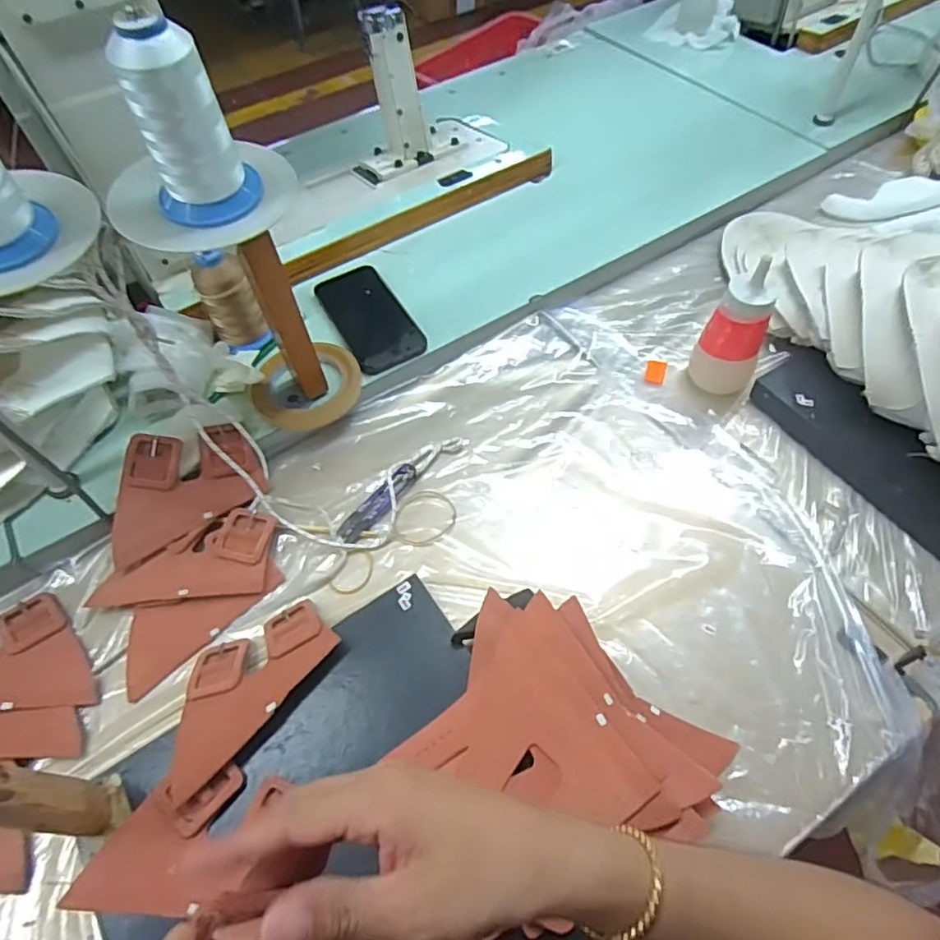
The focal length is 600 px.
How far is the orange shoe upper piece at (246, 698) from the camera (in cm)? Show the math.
Edges: (318, 612), (163, 782)
Real size across the view ≈ 18.5 cm
Size in pixels = √((318 - 163)² + (782 - 612)²) = 230 px
Distance from the camera = focal length × real size / size in pixels = 600 × 18.5 / 230 = 48.3 cm
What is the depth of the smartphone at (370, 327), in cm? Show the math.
Edges: (343, 273), (400, 364)
Real size across the view ≈ 12.5 cm
Size in pixels = √((400 - 343)² + (364 - 273)²) = 107 px
Distance from the camera = focal length × real size / size in pixels = 600 × 12.5 / 107 = 70.1 cm
